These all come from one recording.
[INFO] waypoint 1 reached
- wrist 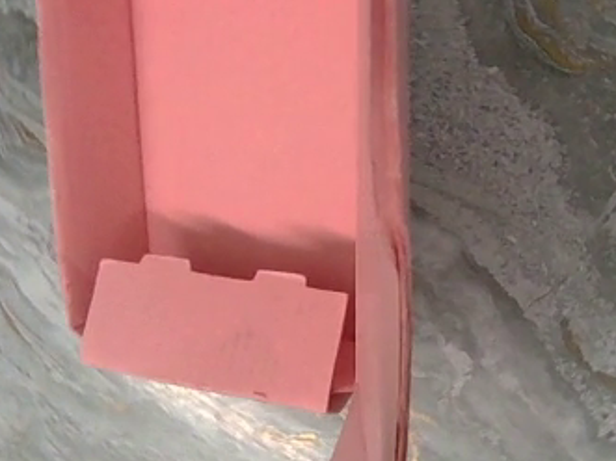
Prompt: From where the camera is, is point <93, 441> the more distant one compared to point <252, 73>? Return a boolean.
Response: true

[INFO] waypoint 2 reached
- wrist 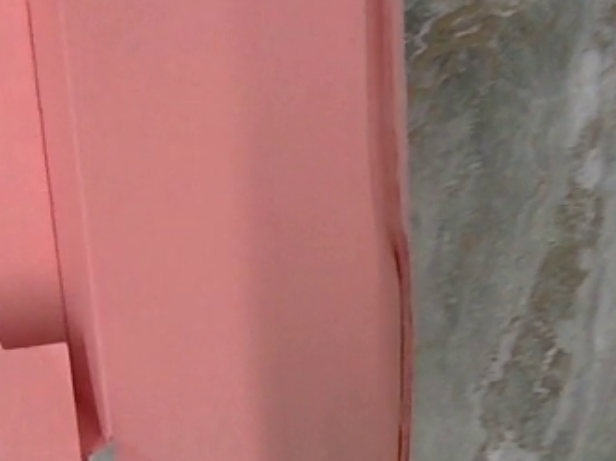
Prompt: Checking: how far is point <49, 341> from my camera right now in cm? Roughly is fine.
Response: 22 centimetres

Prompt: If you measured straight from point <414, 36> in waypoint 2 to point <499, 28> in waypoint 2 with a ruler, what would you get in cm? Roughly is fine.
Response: 4 centimetres

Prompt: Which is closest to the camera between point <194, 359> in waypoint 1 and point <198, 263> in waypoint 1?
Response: point <194, 359> in waypoint 1

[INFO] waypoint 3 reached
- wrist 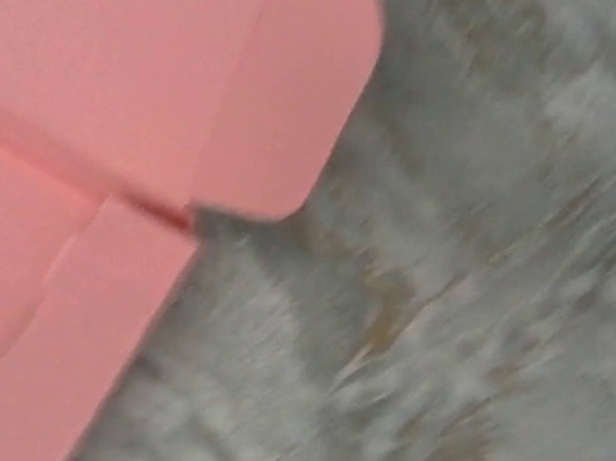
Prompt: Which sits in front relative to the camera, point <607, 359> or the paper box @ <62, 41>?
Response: the paper box @ <62, 41>

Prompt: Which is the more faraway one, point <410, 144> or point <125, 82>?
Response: point <410, 144>

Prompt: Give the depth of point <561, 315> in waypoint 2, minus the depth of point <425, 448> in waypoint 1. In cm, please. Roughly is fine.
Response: 5 centimetres

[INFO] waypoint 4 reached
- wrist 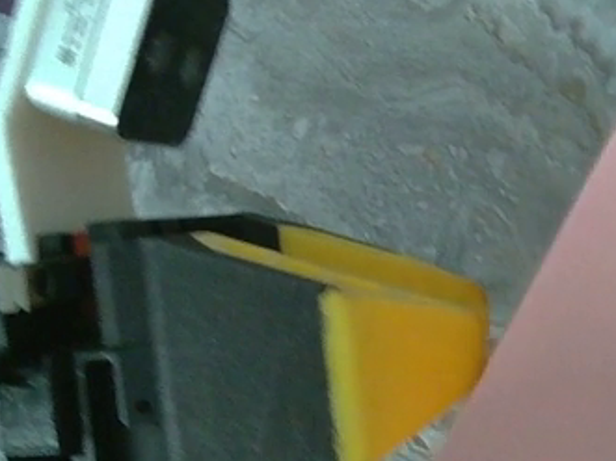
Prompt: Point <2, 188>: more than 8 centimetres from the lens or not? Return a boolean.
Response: true

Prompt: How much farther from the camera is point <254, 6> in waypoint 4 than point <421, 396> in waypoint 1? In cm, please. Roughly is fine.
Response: 15 centimetres

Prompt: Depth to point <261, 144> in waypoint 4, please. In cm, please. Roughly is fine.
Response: 37 centimetres

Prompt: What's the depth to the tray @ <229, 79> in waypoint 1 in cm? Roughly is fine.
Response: 26 centimetres

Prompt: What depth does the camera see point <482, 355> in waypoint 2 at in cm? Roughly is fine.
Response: 30 centimetres

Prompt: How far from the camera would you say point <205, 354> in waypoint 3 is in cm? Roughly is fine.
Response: 26 centimetres

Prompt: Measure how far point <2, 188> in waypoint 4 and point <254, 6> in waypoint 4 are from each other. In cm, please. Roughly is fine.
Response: 27 centimetres

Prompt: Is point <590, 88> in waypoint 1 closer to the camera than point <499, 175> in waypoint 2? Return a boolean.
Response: true

